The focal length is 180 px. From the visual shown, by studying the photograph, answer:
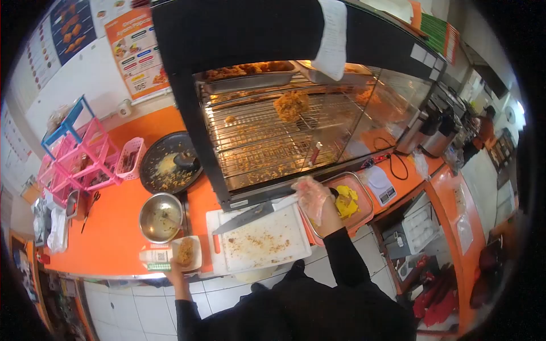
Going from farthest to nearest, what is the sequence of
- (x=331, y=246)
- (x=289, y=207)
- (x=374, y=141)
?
(x=374, y=141)
(x=289, y=207)
(x=331, y=246)

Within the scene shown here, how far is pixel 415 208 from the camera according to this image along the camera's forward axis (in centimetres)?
100.4

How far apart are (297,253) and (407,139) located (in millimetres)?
868

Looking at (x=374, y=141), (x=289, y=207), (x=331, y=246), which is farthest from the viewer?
(x=374, y=141)

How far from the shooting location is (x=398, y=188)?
28.64 inches

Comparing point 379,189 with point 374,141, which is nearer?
point 379,189

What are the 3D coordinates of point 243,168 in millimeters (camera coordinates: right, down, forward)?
(-64, -4, 599)

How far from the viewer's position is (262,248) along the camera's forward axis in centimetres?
55.7

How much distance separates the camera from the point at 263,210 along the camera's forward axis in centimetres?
63.8

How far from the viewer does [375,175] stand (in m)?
0.698

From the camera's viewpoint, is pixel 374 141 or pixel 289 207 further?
pixel 374 141

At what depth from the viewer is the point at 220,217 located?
619 millimetres

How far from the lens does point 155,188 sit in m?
0.640

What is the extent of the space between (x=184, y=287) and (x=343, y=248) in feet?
1.527

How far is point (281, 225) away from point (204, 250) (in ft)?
0.969

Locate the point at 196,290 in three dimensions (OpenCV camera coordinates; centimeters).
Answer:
(-54.0, 99.4, 111.2)

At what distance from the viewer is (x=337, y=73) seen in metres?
0.222

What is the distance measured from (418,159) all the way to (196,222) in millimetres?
1276

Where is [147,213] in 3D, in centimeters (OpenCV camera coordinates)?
(-47.8, 18.3, 60.3)

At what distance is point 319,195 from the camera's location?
429mm

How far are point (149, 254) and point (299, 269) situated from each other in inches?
45.70

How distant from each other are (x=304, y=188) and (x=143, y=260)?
1.960 feet

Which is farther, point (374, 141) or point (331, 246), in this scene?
point (374, 141)
